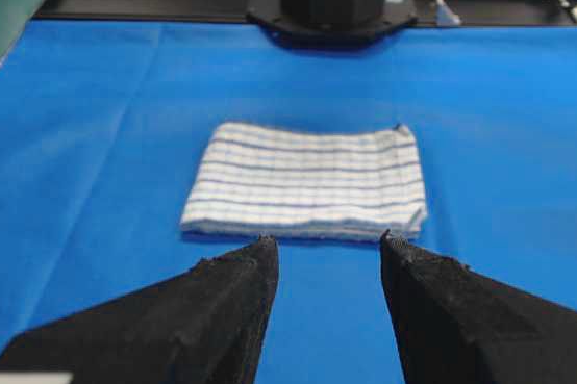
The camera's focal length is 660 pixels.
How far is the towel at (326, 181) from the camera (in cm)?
53.8
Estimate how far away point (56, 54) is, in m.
0.75
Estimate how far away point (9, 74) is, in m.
0.71
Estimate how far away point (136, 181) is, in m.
0.56
